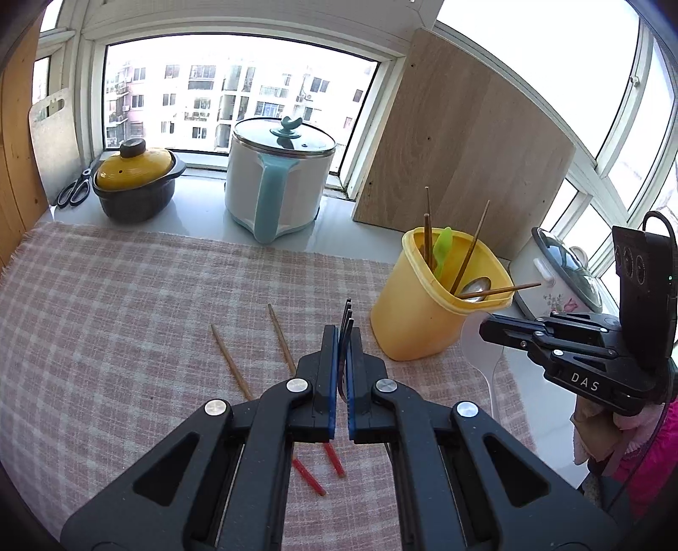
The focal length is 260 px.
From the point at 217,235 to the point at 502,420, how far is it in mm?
526

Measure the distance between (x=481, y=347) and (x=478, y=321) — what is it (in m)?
0.02

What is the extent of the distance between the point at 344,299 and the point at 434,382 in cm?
17.2

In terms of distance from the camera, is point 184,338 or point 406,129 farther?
point 406,129

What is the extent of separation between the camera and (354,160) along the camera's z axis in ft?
1.76

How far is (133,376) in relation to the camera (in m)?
0.19

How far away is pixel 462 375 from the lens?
32.7cm

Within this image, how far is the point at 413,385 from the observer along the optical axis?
0.979ft

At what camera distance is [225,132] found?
485 millimetres

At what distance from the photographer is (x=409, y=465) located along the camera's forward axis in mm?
47

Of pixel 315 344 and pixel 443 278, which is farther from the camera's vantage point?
pixel 443 278

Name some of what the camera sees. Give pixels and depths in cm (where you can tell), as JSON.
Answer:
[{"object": "wooden board", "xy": [462, 153], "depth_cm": 45.2}, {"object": "yellow-lidded black pot", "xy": [136, 182], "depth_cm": 28.8}, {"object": "cloth", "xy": [106, 318]}, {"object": "metal fork", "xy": [348, 314]}]

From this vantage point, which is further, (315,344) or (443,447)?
(315,344)

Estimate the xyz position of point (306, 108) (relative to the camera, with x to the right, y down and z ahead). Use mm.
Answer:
(-72, -337, 477)

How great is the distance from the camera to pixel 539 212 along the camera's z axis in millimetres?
562

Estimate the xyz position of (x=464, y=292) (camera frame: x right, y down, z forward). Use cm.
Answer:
(16.5, 3.3, 31.8)

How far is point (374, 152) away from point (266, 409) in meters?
0.46

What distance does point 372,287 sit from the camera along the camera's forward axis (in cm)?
40.1
